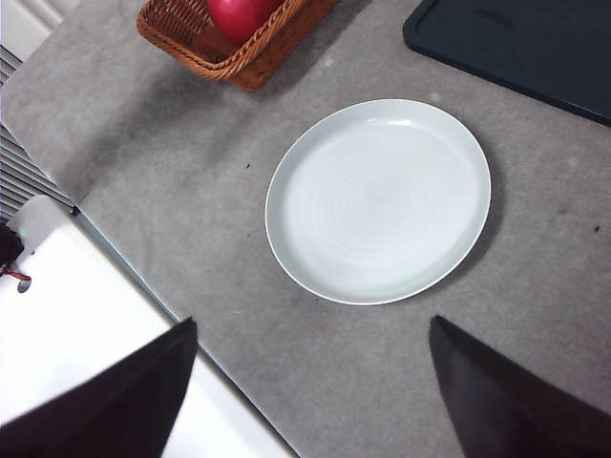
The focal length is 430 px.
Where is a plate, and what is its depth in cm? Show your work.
Pixel: (377, 200)
Opposite edges: (265, 202), (490, 202)
Apparent size = 490 − 265 = 225 px
Physical size ≈ 18.5 cm
Distance = focal length × physical size / apparent size = 430 × 18.5 / 225 = 35.4 cm
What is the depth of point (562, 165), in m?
0.32
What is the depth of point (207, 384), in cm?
35.8
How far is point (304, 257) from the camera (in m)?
0.36
